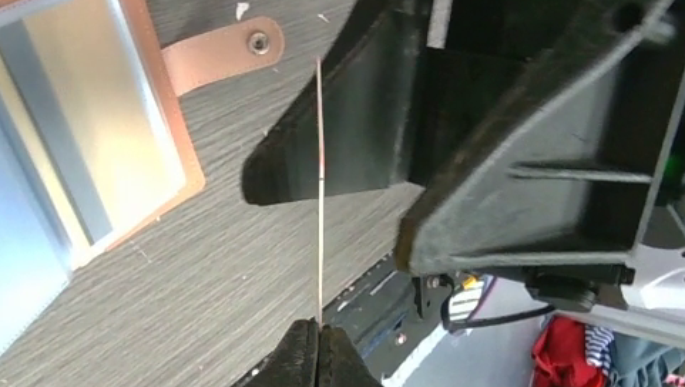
Say which is more distant from the camera: pixel x=566, y=337 or pixel x=26, y=164. Reply in plain English. Pixel x=566, y=337 is more distant.
Say which is more distant from the camera: pixel x=195, y=229 or pixel x=493, y=47. Reply in plain English. Pixel x=195, y=229 is more distant.
Say which is more distant from the camera: pixel x=352, y=34 or pixel x=281, y=282. Reply in plain English. Pixel x=281, y=282 is more distant.
Please report the distance between the lens and pixel x=494, y=22. Reply in plain English. Maybe 0.209 meters.
Estimate, in the real 3D scene, the distance from pixel x=493, y=47 to pixel x=26, y=164. Reply in plain English. Estimated: 0.164 meters.
